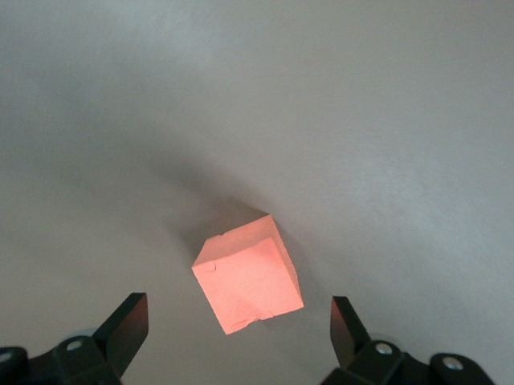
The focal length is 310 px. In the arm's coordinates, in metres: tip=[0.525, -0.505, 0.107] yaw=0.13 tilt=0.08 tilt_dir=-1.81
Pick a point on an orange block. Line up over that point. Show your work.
Orange block: pixel (247, 273)
Where the gripper would land: (246, 274)
Offset right in the picture ≈ 0.000 m
Offset up in the picture ≈ 0.001 m
Picture right, in the arm's axes = (cos(yaw), sin(yaw)) = (cos(0.13), sin(0.13)) = (0.992, 0.130)
Picture up, in the arm's axes = (-sin(yaw), cos(yaw)) = (-0.130, 0.992)
Move = offset right * picture right + offset up * picture up = 0.000 * (0.992, 0.130) + 0.001 * (-0.130, 0.992) = (0.000, 0.001) m
Goal = tip + move = (0.525, -0.505) + (0.000, 0.001) = (0.525, -0.504) m
Length of the move = sqrt(0.000^2 + 0.001^2) = 0.001 m
Already lined up (within 0.02 m)? 0.001 < 0.02, so yes
